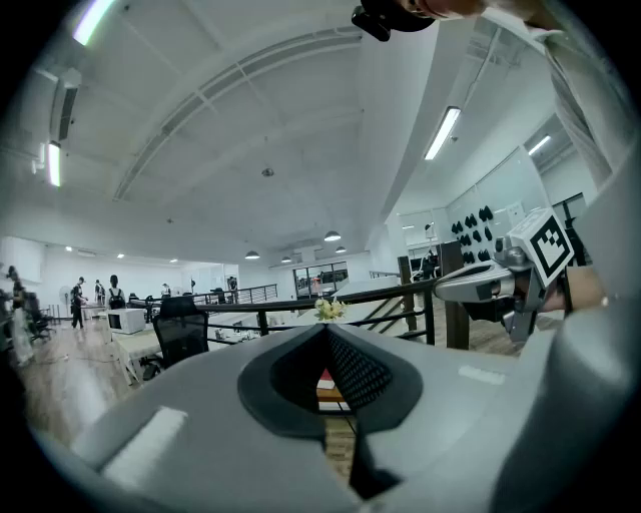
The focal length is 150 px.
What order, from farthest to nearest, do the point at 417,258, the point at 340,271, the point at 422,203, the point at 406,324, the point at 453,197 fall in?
the point at 340,271
the point at 417,258
the point at 422,203
the point at 453,197
the point at 406,324

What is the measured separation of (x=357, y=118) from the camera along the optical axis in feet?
6.419

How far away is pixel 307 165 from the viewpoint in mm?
2988

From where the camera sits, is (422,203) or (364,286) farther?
(422,203)

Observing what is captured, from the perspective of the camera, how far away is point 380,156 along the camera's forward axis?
1845 millimetres

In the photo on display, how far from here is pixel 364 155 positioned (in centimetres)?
273.7

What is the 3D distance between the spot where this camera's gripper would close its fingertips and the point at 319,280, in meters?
7.331

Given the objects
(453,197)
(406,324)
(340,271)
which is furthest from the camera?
(340,271)

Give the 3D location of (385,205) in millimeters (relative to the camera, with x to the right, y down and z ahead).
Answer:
(1103, -812, 2426)

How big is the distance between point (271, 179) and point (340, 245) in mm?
4478

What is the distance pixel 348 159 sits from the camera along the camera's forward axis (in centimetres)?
294.3

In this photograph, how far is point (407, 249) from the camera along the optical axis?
3208 millimetres

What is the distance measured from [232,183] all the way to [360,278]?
5.940 m

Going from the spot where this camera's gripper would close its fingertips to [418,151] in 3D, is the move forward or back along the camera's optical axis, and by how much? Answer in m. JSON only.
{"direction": "forward", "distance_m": 0.999}

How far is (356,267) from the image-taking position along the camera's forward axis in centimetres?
681.4

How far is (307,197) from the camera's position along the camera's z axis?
163.07 inches

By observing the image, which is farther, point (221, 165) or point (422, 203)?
point (422, 203)

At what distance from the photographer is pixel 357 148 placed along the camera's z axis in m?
2.652

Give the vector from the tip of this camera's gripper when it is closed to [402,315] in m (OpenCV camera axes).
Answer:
(0.591, 0.408, 0.882)

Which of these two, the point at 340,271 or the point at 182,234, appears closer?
the point at 182,234

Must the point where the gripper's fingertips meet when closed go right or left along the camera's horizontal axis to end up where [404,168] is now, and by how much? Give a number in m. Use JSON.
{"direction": "right", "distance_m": 0.888}

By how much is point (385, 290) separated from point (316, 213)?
4.340 m

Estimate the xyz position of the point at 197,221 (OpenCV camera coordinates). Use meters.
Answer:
(-3.680, -0.925, 3.722)

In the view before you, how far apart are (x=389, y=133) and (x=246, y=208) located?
404.7 centimetres

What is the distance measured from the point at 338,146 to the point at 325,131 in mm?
462

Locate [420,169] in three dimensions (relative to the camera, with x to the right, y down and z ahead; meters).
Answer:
(2.117, -1.781, 2.649)

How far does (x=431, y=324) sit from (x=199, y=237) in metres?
5.546
